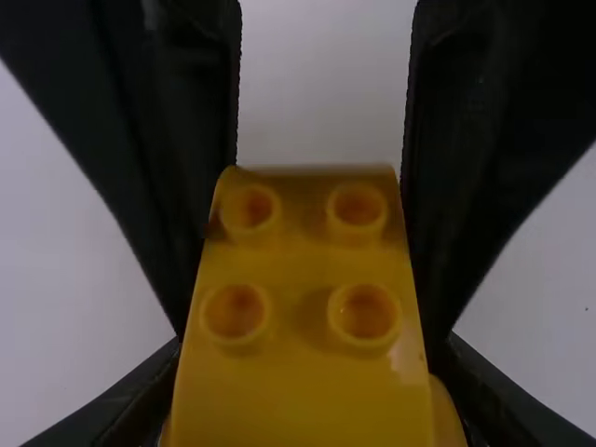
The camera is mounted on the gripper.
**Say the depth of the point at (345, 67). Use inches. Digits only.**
7.2

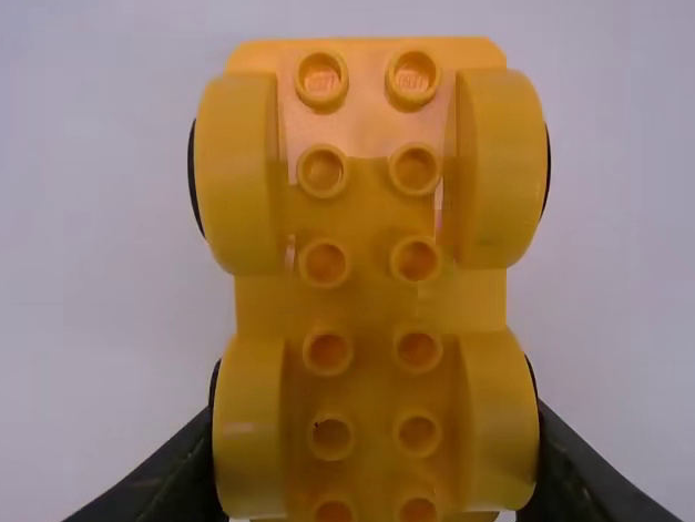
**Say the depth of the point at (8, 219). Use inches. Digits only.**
6.8

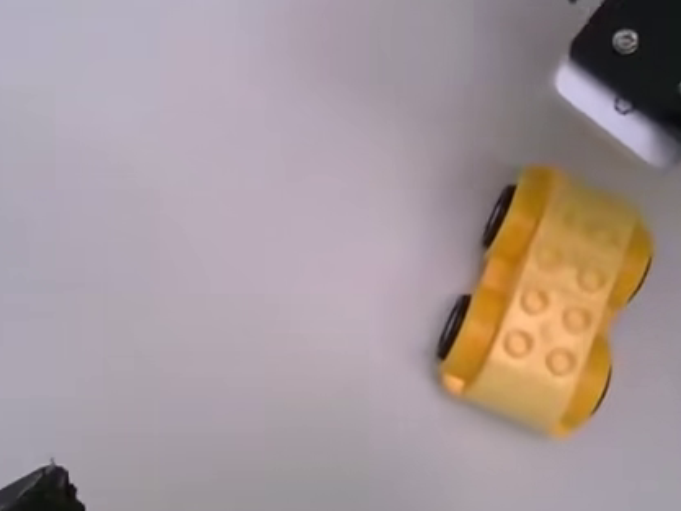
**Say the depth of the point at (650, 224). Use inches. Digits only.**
10.3

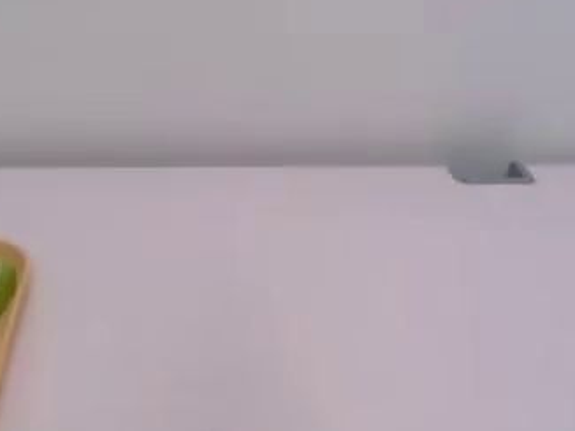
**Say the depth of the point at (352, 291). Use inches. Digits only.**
17.2

